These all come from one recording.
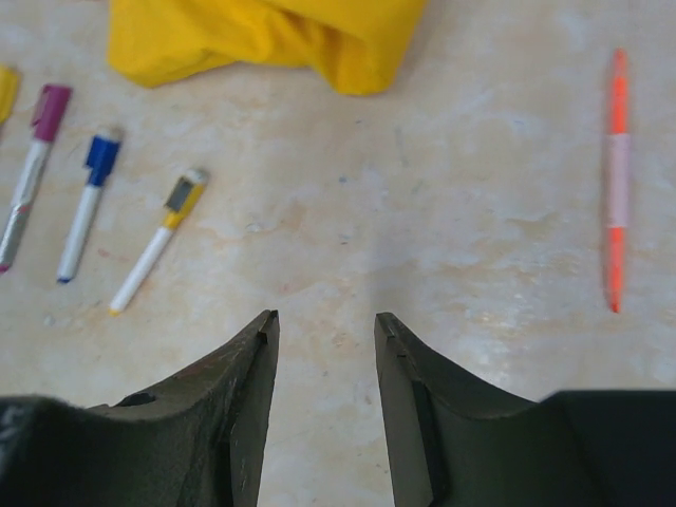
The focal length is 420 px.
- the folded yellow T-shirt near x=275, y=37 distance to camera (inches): 8.7
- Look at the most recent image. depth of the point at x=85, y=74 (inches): 11.1
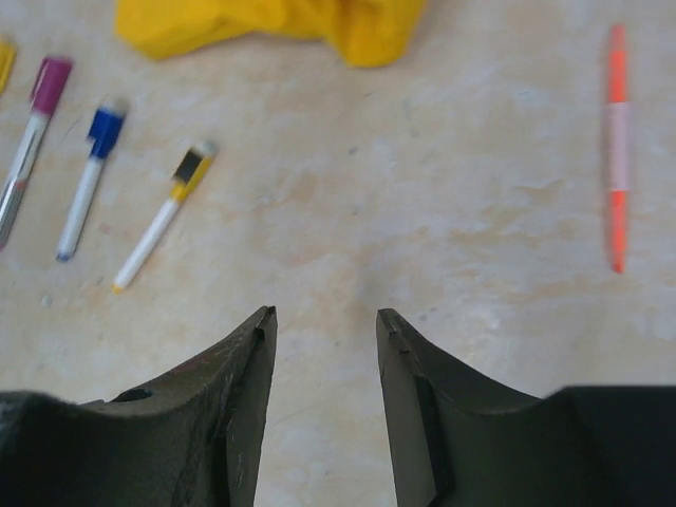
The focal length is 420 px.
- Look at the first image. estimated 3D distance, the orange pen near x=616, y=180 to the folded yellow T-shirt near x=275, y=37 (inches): 7.7
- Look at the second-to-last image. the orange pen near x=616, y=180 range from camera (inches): 8.5
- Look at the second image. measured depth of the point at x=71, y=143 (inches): 11.0
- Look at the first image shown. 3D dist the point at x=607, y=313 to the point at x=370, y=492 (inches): 6.8
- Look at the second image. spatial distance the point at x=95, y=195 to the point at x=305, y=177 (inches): 5.7
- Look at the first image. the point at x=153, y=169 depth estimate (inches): 10.8
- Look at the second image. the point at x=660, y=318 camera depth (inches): 9.0
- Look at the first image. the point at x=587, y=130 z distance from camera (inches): 8.7
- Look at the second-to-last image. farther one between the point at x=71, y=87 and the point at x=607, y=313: point at x=71, y=87
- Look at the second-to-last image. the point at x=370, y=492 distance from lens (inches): 10.0
